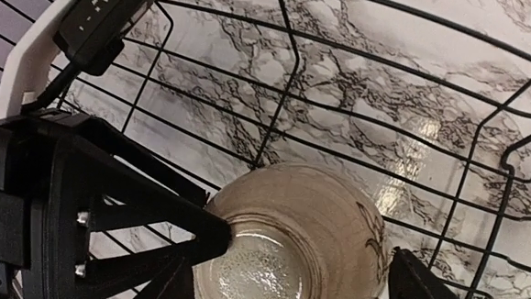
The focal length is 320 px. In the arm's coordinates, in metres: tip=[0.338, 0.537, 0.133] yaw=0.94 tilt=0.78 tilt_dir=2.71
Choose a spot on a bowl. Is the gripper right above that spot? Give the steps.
Bowl: at (302, 271)
Where the gripper would land: (299, 261)
Gap right in the image ≈ 0.000 m
Gap up in the image ≈ -0.004 m
Image right, in the arm's axes = (cos(yaw), sin(yaw)) = (cos(0.94), sin(0.94)) = (0.590, 0.808)
Image up, in the arm's axes = (-sin(yaw), cos(yaw)) = (-0.808, 0.590)
Move = gap right × image right + gap up × image up = 0.000 × (0.590, 0.808) + (-0.004) × (-0.808, 0.590) = (0.003, -0.002) m
New position = tip + move = (0.338, 0.537) + (0.003, -0.002) = (0.341, 0.535) m
Length of the move = √(0.003² + (-0.002)²) = 0.004 m
Lined up (within 0.02 m)? 0.004 < 0.02, so yes
